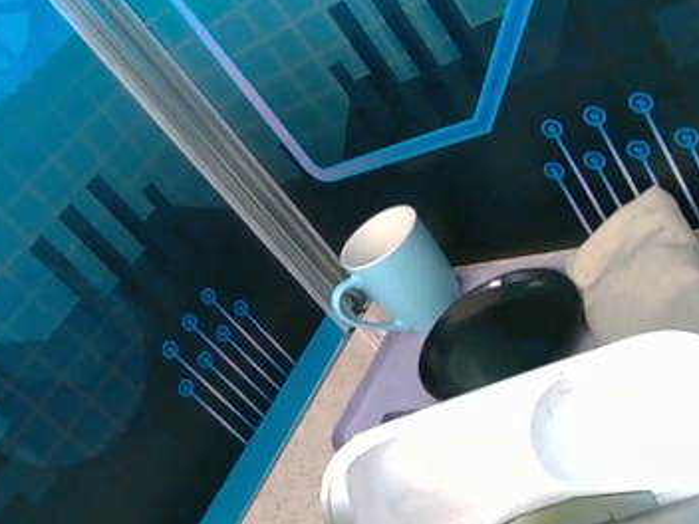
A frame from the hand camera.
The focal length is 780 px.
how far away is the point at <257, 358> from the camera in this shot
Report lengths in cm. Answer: That's 85.2 cm.
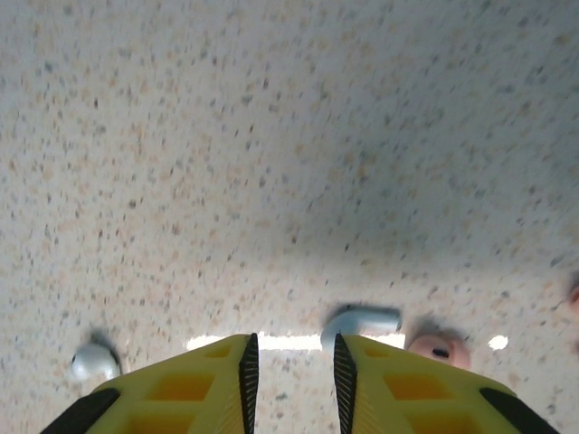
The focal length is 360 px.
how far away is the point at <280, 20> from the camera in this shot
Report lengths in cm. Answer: That's 13.8 cm.
